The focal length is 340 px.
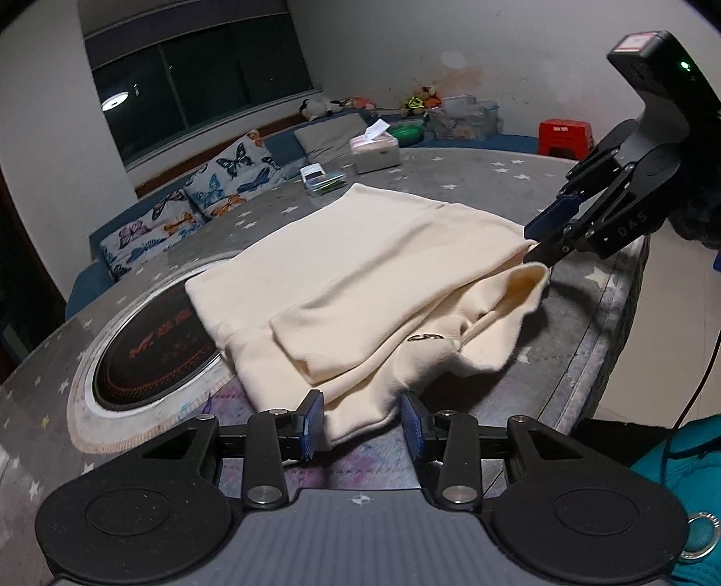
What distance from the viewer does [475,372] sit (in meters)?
0.166

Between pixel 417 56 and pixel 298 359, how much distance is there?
2681 mm

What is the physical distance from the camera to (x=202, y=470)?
0.064 m

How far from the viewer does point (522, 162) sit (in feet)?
1.493

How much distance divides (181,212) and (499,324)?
1991 millimetres

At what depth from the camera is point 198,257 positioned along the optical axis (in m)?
0.474

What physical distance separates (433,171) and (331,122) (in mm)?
2136

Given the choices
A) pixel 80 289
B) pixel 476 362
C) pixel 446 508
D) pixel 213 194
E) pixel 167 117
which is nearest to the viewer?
pixel 446 508

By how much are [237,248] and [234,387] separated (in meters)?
0.282

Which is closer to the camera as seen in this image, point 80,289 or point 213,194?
point 80,289

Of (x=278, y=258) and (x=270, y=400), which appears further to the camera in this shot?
(x=278, y=258)

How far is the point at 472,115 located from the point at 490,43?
57.3 cm

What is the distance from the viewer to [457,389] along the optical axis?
0.174 metres

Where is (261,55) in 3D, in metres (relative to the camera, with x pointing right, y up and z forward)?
(-0.971, 2.516, 2.375)

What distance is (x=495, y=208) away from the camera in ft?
1.120

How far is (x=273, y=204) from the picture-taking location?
0.579 meters

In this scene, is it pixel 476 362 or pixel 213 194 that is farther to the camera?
pixel 213 194

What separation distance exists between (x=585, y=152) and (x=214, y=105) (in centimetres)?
288.2

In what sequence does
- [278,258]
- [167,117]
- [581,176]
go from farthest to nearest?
1. [167,117]
2. [278,258]
3. [581,176]

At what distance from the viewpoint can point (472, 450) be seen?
0.247 feet

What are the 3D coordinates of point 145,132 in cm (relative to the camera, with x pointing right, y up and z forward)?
(-179.1, 152.5, 202.0)

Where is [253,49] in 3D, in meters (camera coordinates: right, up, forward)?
(-1.036, 2.547, 2.303)

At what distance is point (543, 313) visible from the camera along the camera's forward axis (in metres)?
0.203
